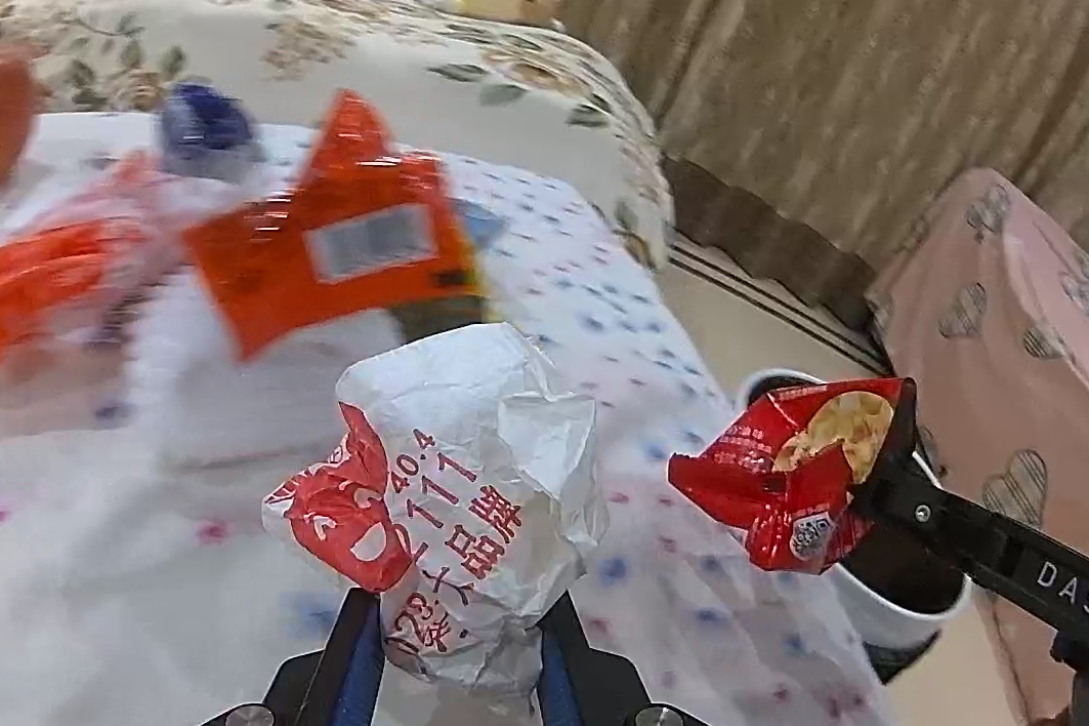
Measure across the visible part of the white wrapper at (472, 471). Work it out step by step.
Physical size ≈ 5.8 cm
Edge pixels: (382, 620), (543, 355)
Apparent size = √((543 − 382)² + (620 − 355)²) = 310 px
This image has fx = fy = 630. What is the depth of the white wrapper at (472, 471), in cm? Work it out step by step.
Depth = focal length × physical size ÷ apparent size = 630 × 5.8 ÷ 310 = 11.8 cm
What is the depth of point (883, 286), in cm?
175.7
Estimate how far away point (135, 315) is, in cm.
21.6
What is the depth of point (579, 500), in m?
0.112
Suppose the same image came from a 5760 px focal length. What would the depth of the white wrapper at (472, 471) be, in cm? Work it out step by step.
Depth = focal length × physical size ÷ apparent size = 5760 × 5.8 ÷ 310 = 107.8 cm
